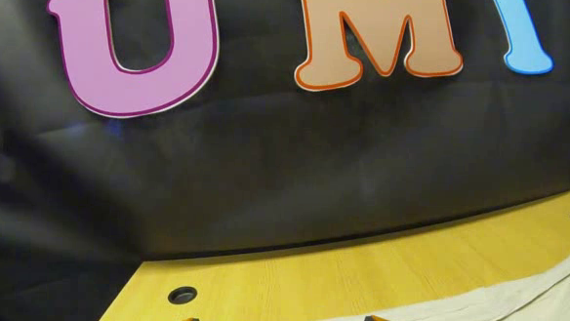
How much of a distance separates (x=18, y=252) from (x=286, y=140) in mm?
570

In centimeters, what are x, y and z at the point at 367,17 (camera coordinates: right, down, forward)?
(12.8, -25.8, 43.2)

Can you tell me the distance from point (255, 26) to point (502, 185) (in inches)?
22.89

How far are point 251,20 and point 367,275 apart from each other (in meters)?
0.463

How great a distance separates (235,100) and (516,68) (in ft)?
1.821

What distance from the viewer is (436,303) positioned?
0.335 metres

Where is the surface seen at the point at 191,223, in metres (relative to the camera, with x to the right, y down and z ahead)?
(-0.158, 0.120, 0.499)

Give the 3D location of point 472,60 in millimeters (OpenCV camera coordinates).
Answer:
(341, -215, 472)

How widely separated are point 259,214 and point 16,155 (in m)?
0.457

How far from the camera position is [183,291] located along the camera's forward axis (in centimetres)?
43.6

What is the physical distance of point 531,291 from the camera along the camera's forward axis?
0.299 metres

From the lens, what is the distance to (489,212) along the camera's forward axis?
56.0 centimetres

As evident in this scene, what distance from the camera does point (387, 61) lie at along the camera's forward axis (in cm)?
45.6

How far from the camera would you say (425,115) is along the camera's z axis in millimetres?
488

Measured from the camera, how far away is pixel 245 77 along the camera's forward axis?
435 mm

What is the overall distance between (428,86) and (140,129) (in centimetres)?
47.0

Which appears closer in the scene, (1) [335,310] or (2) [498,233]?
(1) [335,310]

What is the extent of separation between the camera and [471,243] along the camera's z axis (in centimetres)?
46.6

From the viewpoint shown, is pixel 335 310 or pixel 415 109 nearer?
pixel 335 310

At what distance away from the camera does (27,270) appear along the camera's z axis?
426 mm

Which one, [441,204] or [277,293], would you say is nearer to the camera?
[277,293]
